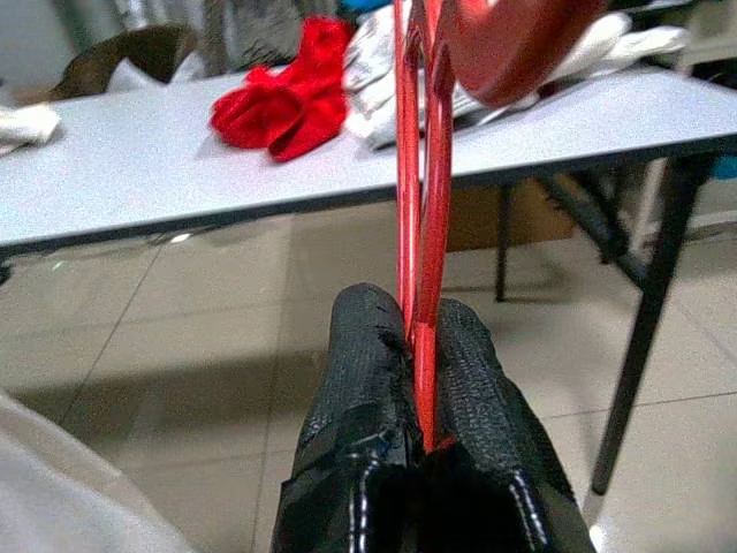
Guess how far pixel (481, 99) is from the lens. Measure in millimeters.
~61 mm
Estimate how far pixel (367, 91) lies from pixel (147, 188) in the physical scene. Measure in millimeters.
~302 mm
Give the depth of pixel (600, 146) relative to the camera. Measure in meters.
~0.436 m
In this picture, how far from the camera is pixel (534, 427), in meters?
~0.062 m
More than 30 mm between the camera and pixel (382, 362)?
Yes
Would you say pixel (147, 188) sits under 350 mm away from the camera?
No
